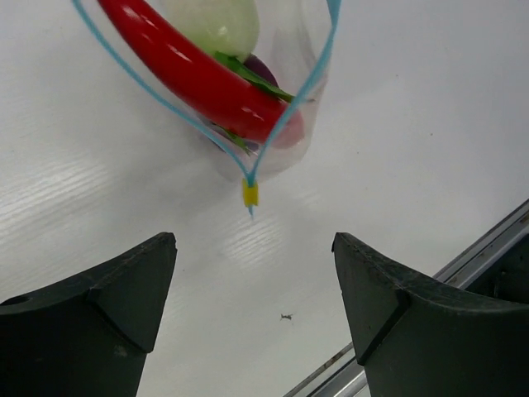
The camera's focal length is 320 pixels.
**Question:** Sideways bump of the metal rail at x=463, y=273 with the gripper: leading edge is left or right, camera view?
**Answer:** Right.

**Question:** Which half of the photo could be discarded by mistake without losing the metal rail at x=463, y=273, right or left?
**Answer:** Left.

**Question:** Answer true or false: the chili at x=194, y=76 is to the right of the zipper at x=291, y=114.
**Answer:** False.

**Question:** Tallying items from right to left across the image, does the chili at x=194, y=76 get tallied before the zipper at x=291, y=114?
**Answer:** No.

